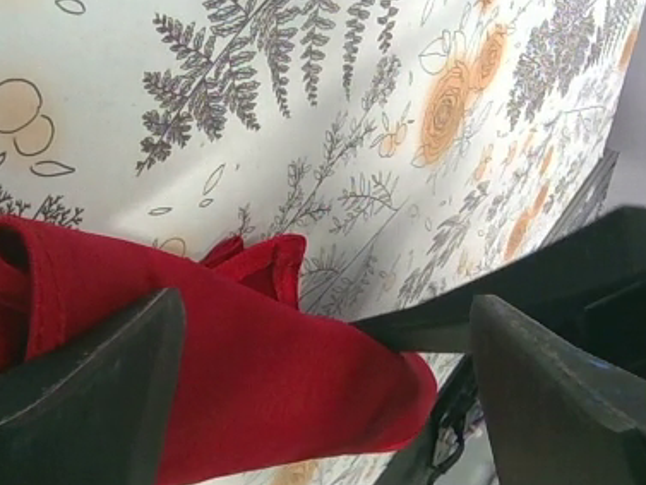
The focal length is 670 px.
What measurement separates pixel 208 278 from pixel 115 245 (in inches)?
1.21

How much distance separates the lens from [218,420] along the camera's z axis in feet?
0.54

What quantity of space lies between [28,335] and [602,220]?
156 mm

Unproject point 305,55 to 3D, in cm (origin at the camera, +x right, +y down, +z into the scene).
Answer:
(-0.5, -5.1, 18.1)

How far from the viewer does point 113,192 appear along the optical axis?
0.468 ft

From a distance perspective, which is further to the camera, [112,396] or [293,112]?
[293,112]

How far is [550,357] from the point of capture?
0.336 feet

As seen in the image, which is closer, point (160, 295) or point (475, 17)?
point (160, 295)

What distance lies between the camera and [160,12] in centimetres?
13.4

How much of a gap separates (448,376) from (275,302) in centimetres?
32.2

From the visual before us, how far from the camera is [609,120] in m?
0.61

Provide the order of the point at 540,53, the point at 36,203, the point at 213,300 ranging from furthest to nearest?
the point at 540,53 > the point at 213,300 > the point at 36,203

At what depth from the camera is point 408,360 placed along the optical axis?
10.59 inches

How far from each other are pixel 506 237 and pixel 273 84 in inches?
12.26

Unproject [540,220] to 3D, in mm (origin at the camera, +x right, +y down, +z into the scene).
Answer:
(171, -18, 526)

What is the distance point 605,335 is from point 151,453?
0.15 m

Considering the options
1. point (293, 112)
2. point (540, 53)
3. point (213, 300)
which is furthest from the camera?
point (540, 53)

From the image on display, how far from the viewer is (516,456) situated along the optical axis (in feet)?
0.37

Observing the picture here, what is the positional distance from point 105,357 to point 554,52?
346 millimetres

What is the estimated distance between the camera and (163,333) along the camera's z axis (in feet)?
0.45

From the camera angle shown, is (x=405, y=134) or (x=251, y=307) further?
(x=405, y=134)

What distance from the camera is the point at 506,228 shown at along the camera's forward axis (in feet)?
1.45

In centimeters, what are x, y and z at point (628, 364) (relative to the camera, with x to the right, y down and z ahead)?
(9.6, 3.8, 21.0)
